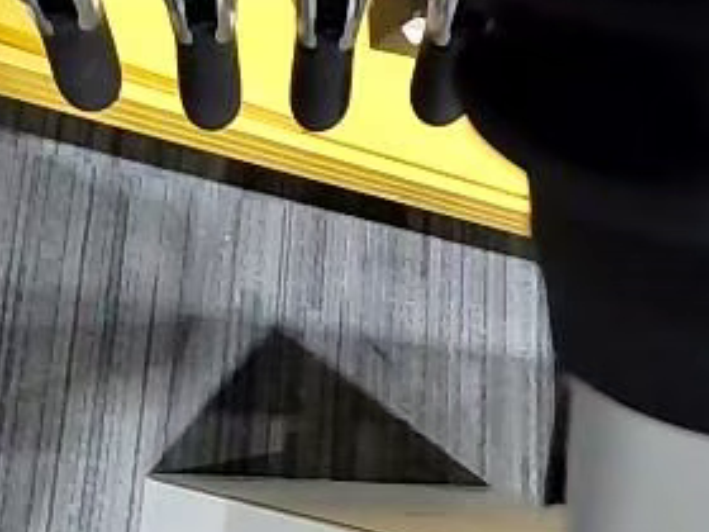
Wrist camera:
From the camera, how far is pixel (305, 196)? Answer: 71.4 centimeters.
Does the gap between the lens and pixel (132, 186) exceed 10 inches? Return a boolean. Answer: True
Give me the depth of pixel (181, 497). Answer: 52.9 centimeters.
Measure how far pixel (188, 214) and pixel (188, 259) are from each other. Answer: 4.0 centimeters.
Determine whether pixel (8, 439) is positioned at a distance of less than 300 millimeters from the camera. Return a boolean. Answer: False
